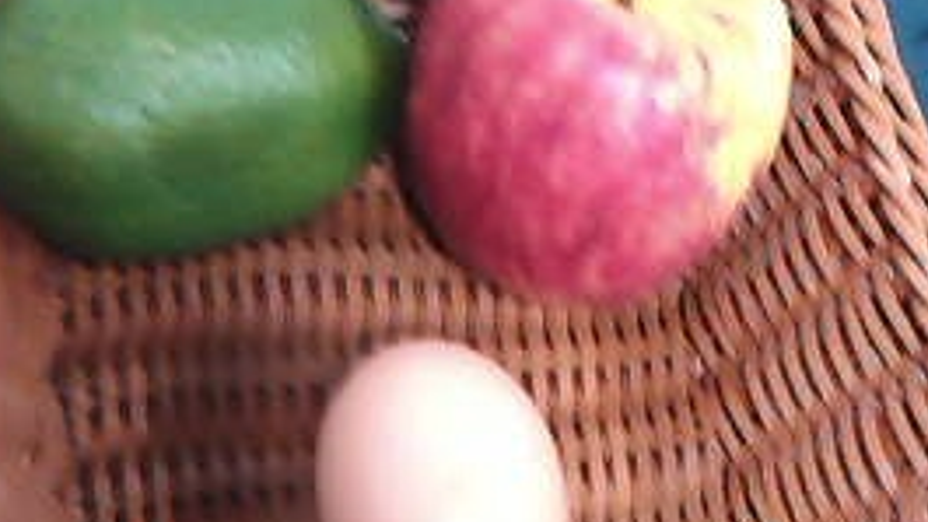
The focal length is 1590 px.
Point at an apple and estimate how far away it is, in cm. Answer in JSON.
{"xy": [600, 71], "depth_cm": 27.0}
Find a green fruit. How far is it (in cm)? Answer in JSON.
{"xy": [173, 89], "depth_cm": 26.9}
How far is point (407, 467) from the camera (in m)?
0.266
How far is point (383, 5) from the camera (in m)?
0.334
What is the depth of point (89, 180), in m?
0.272
